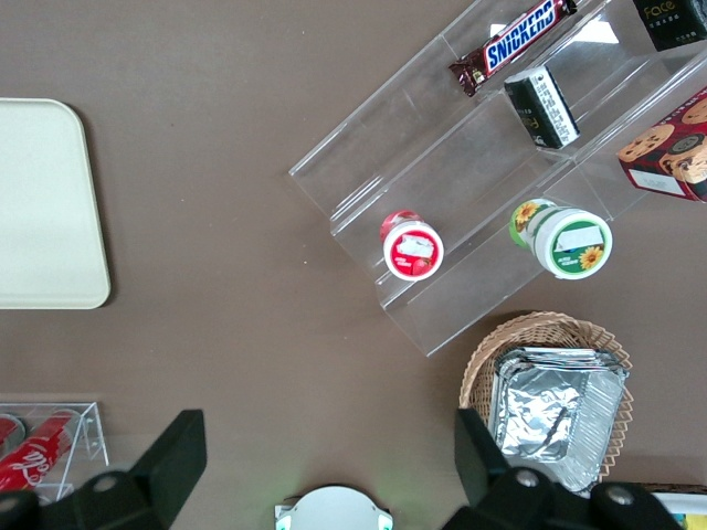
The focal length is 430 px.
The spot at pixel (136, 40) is 0 cm above the work surface.
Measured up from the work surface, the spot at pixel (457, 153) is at 2 cm.
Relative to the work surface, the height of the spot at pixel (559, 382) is 8 cm.
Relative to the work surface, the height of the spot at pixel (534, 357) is 8 cm.
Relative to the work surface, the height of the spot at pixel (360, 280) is 0 cm.
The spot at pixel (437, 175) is 2 cm above the work surface.
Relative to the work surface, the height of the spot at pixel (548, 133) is 13 cm.
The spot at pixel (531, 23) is 5 cm above the work surface.
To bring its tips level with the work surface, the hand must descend 41 cm.
